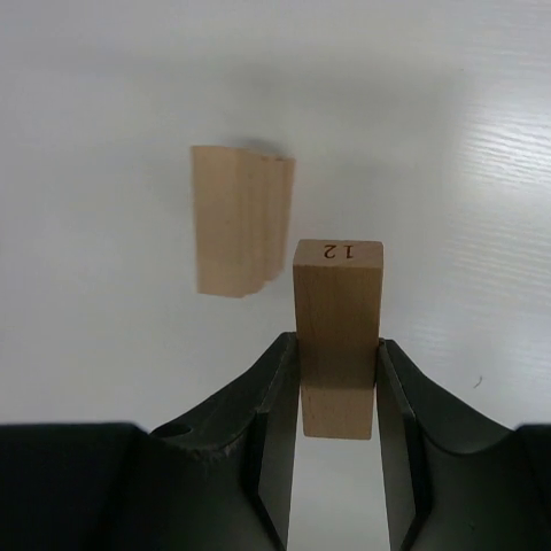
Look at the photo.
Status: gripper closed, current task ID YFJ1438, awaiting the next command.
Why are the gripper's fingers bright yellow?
The gripper's fingers are not yellow; they are black.
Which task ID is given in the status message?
YFJ1438
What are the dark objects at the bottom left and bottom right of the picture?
The fingers of a gripper
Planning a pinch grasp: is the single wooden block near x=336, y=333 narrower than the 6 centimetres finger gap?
yes
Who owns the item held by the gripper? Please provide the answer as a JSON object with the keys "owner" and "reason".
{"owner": null, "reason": "Ownership cannot be determined from the photo."}
